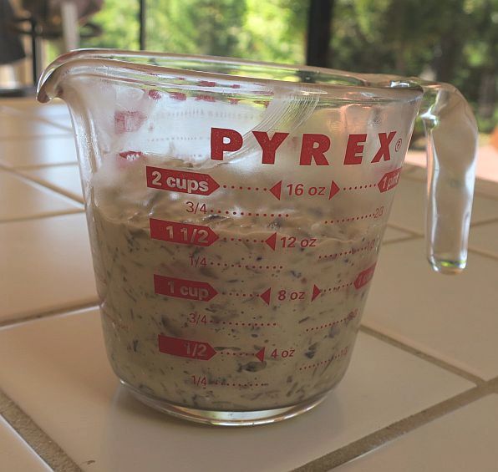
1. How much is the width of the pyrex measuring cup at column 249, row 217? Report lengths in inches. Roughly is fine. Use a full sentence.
In reality, the pyrex measuring cup at column 249, row 217 is 5 inches wide.
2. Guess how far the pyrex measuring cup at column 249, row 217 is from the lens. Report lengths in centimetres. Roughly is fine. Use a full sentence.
In camera coordinates, the pyrex measuring cup at column 249, row 217 has a depth of 33 centimetres.
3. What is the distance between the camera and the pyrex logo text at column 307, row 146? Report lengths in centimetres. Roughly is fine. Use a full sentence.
Seen from the camera, the pyrex logo text at column 307, row 146 lies at a depth of 32 centimetres.
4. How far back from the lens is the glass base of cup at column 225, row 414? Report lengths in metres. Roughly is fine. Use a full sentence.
The distance from the camera to the glass base of cup at column 225, row 414 is 0.35 metres.
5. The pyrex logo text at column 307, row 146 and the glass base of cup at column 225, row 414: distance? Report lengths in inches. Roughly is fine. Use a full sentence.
Measured point to point, the pyrex logo text at column 307, row 146 and the glass base of cup at column 225, row 414 are 4 inches apart.
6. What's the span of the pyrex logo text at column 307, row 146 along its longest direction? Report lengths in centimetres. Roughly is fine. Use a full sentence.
From one end to the other, the pyrex logo text at column 307, row 146 is roughly 6 centimetres.
